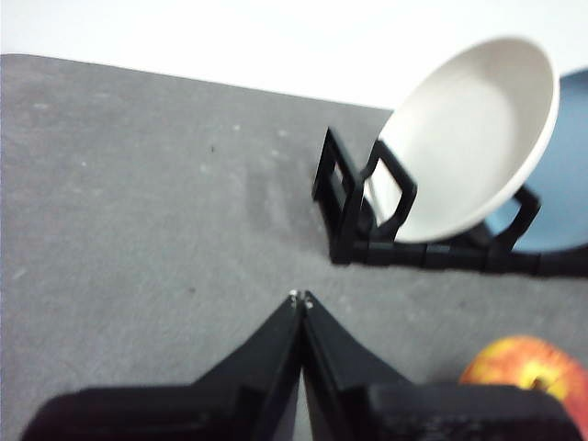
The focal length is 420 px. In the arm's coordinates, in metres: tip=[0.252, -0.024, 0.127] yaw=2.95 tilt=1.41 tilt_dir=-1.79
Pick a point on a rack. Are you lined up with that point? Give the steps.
Rack: at (368, 229)
Spot straight below the gripper: below the image
Gap right in the image: about 0.080 m
Gap up in the image: about 0.223 m
Image right, in the arm's axes = (cos(yaw), sin(yaw)) = (cos(2.95), sin(2.95)) = (-0.982, 0.190)
Image up, in the arm's axes = (-sin(yaw), cos(yaw)) = (-0.190, -0.982)
Move = gap right * image right + gap up * image up = 0.080 * (-0.982, 0.190) + 0.223 * (-0.190, -0.982) = (-0.121, -0.204) m
Goal = tip + move = (0.252, -0.024) + (-0.121, -0.204) = (0.131, -0.228) m
Length of the move = sqrt((-0.121)^2 + (-0.204)^2) = 0.237 m
Lined up (within 0.02 m)? 0.237 >= 0.02, so no
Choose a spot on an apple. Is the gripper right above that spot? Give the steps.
Apple: at (528, 368)
Spot straight below the gripper: below the image
Gap right in the image: about 0.130 m
Gap up in the image: about 0.047 m
Image right, in the arm's axes = (cos(yaw), sin(yaw)) = (cos(2.95), sin(2.95)) = (-0.982, 0.190)
Image up, in the arm's axes = (-sin(yaw), cos(yaw)) = (-0.190, -0.982)
Move = gap right * image right + gap up * image up = 0.130 * (-0.982, 0.190) + 0.047 * (-0.190, -0.982) = (-0.137, -0.021) m
Goal = tip + move = (0.252, -0.024) + (-0.137, -0.021) = (0.115, -0.045) m
Length of the move = sqrt((-0.137)^2 + (-0.021)^2) = 0.139 m
Lined up (within 0.02 m)? 0.139 >= 0.02, so no
